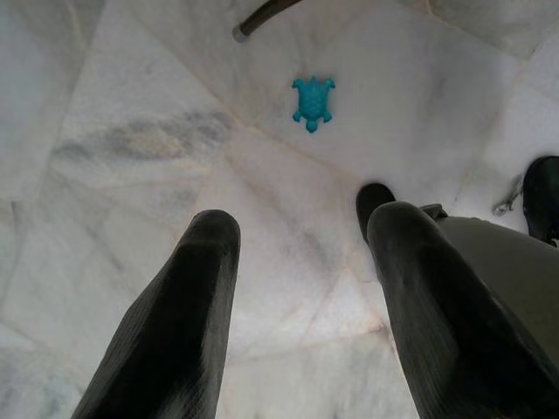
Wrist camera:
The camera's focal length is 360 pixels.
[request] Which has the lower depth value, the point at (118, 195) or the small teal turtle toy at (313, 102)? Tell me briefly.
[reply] The small teal turtle toy at (313, 102) is nearer the lens.
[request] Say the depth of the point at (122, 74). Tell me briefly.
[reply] The point at (122, 74) sits about 66.1 cm away.
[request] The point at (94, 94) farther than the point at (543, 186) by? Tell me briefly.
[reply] Around 10.6 cm, I think.
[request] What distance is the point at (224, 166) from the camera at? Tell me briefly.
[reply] The depth is 65.1 cm.
